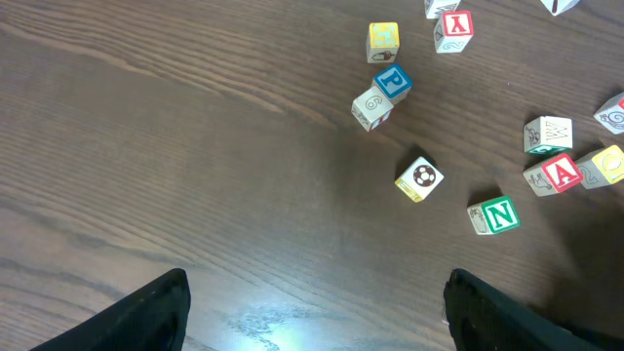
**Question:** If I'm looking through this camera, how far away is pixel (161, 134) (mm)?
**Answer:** 355 mm

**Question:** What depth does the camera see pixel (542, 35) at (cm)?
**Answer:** 36.1 cm

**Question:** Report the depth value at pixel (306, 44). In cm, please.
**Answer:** 37.1 cm

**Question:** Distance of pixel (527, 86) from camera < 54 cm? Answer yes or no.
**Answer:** yes

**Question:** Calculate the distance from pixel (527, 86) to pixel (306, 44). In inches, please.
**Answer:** 10.0 in

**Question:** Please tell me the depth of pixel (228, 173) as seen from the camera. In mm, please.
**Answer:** 342 mm

